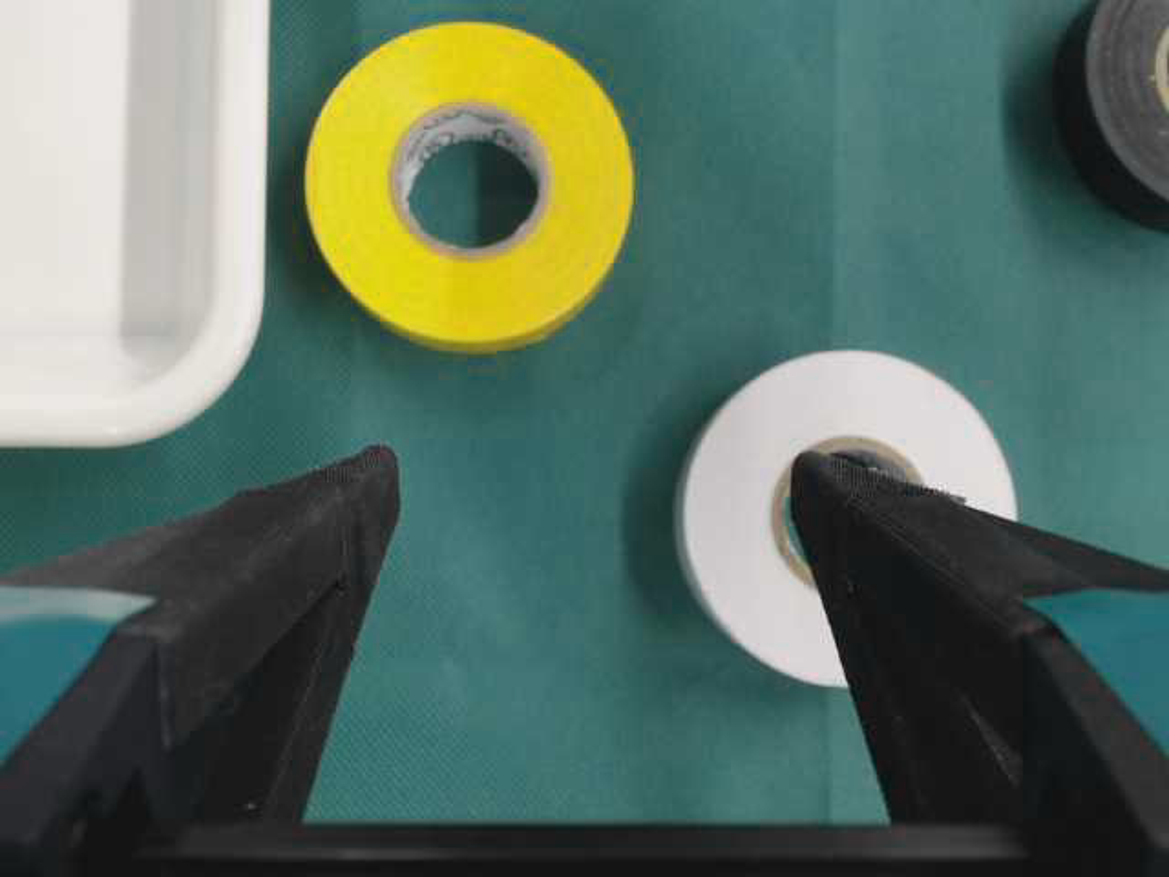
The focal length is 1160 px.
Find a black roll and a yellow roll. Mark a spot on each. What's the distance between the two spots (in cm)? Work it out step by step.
Black roll: at (1113, 112), depth: about 27.0 cm
Yellow roll: at (364, 183), depth: about 26.0 cm
Gap across the image: about 17.4 cm
Depth gap = 27.0 - 26.0 = 1.0 cm
Total distance = sqrt(gap across the image^2 + depth gap^2) = sqrt(17.4^2 + 1.0^2) = 17.4 cm
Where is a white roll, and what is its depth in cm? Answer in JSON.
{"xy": [875, 395], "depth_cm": 26.3}
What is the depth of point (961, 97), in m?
0.288
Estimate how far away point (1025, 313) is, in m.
0.284
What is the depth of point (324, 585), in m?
0.132
